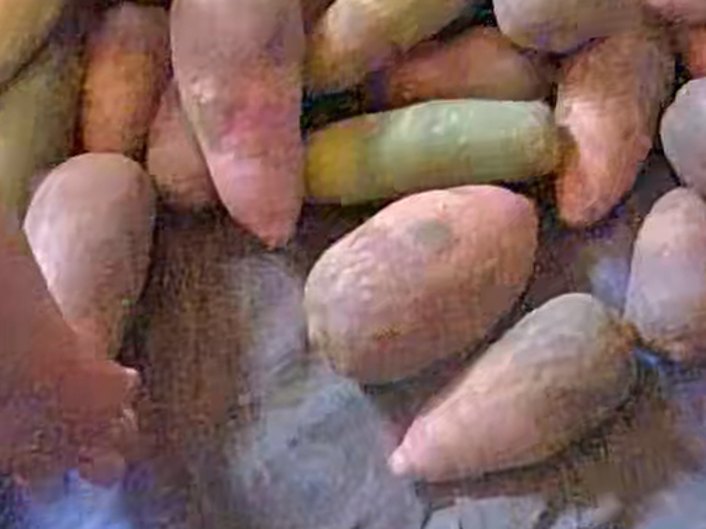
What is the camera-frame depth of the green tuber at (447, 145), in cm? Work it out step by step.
Opposite edges: (304, 167), (558, 133)
Actual size across the line of sight ≈ 16.7 cm
Apparent size = √((558 − 304)² + (167 − 133)²) = 256 px
Focal length ≈ 1030 px
Depth = focal length × actual size / apparent size = 1030 × 16.7 / 256 = 67.2 cm
